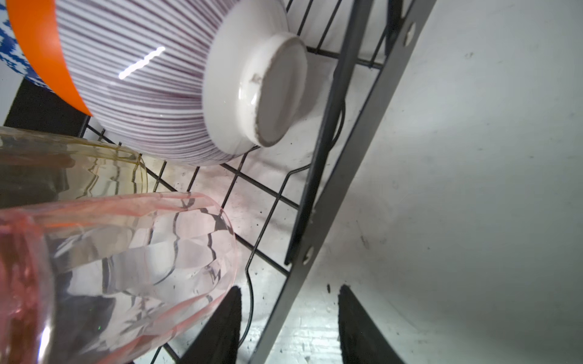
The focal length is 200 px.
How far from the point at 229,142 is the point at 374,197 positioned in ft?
0.30

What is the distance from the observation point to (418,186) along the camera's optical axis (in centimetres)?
12.0

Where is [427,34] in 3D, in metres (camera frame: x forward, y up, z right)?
(0.127, 0.085, 0.086)

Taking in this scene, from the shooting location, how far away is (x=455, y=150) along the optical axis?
0.379 ft

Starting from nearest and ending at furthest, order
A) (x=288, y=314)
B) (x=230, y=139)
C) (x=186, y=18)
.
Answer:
1. (x=186, y=18)
2. (x=230, y=139)
3. (x=288, y=314)

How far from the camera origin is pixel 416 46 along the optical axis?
129 mm

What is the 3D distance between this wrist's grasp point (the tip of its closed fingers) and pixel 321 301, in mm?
49

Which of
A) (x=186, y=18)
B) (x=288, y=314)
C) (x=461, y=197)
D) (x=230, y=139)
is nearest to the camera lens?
(x=186, y=18)

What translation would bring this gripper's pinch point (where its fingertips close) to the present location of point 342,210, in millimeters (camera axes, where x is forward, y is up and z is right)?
(40, 31, 35)

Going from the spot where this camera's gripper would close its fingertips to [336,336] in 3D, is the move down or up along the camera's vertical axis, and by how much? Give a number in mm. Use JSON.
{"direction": "down", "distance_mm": 41}

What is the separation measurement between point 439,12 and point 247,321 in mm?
231

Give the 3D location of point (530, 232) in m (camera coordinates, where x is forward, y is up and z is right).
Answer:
(0.101, -0.025, 0.119)

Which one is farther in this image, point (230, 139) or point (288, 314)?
point (288, 314)

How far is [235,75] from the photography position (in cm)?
7.7

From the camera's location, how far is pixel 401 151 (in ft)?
0.41

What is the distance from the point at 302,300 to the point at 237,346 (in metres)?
0.06

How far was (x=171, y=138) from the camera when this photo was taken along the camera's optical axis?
84 millimetres

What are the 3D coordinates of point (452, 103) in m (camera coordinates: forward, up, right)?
(0.119, 0.041, 0.094)

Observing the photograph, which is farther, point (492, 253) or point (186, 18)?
point (492, 253)

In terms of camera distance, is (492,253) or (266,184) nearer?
(492,253)

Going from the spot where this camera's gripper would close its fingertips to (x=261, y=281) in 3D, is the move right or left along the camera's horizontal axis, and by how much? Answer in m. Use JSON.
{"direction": "left", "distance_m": 0.020}

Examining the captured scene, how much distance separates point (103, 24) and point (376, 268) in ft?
0.52

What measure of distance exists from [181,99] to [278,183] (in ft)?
0.28

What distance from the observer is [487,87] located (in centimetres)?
11.4

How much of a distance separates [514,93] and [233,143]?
150mm

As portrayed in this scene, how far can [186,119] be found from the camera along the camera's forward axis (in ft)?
0.26

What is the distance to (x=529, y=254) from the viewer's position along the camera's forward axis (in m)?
0.10
